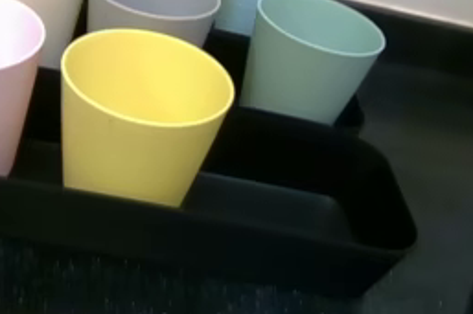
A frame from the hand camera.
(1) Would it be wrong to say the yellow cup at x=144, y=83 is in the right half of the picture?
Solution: Yes
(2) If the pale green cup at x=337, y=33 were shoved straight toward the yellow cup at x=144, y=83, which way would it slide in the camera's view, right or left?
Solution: Left
